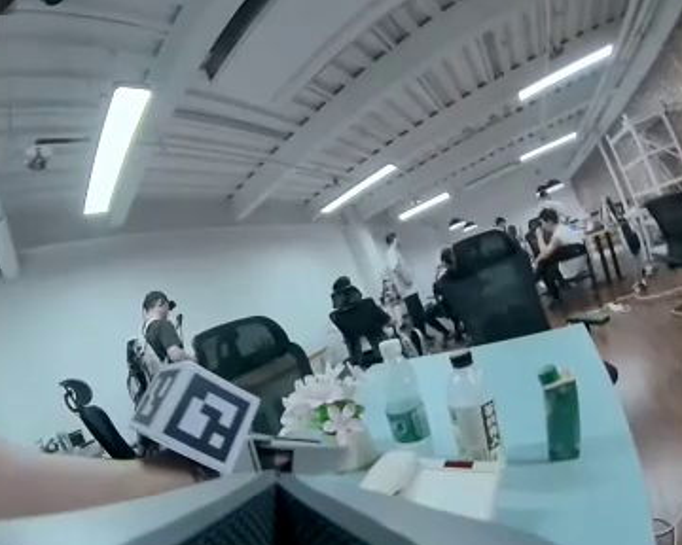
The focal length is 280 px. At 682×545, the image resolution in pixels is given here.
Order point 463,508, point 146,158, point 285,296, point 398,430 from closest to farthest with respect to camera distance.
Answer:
point 463,508 → point 398,430 → point 146,158 → point 285,296

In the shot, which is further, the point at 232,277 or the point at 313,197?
the point at 313,197

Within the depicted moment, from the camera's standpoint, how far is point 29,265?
1.84m

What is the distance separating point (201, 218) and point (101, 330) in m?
1.89

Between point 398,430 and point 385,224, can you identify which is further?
point 385,224

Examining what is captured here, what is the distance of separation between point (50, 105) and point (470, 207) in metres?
6.17

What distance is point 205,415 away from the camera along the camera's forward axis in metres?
0.17

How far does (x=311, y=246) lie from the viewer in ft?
15.40

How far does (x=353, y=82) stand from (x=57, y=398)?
4.22m

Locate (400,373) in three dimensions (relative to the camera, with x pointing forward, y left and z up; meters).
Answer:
(0.437, -0.098, -0.156)

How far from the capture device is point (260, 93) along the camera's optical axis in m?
2.02

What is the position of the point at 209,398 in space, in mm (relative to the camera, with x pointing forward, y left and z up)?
(180, 95, -91)

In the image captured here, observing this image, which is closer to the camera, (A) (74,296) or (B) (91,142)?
(B) (91,142)

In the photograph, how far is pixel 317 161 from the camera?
416.8cm

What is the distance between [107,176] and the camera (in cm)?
158.2

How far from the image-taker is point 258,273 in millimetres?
3776

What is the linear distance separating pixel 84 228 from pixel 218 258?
162.6 cm

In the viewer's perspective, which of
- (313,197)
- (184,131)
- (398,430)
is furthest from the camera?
(313,197)

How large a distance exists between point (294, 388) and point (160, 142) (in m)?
2.24

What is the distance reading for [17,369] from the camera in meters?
1.46

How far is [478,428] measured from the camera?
13.18 inches

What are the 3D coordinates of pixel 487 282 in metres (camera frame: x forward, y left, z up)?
(1.419, -0.736, -0.035)

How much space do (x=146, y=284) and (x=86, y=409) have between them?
1889 mm
